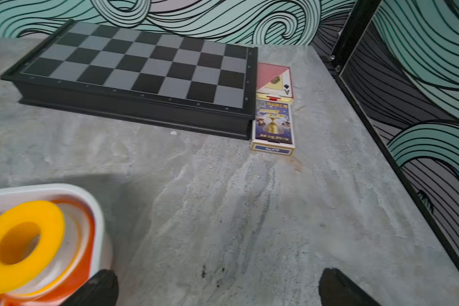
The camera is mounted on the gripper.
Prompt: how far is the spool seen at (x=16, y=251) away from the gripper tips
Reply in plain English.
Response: Right now, the spool seen at (x=16, y=251) is 6.1 in from the gripper tips.

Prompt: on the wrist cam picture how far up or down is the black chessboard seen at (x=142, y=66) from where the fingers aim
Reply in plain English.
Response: On the wrist cam picture, the black chessboard seen at (x=142, y=66) is away from where the fingers aim, vertically, by 2.3 in up.

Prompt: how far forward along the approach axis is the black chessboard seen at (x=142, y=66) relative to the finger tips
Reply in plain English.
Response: The fingertips would draw level with the black chessboard seen at (x=142, y=66) after a forward move of 11.8 in.

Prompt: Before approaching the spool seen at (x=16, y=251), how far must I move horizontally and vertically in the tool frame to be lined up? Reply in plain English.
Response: The sideways and vertical offset from the gripper's axis to the spool seen at (x=16, y=251) is 5.7 in to the left and 1.4 in down.

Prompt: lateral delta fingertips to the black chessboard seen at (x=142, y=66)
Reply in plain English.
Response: Centering the tool tip on the black chessboard seen at (x=142, y=66) calls for a sideways translation of 4.6 in to the left.

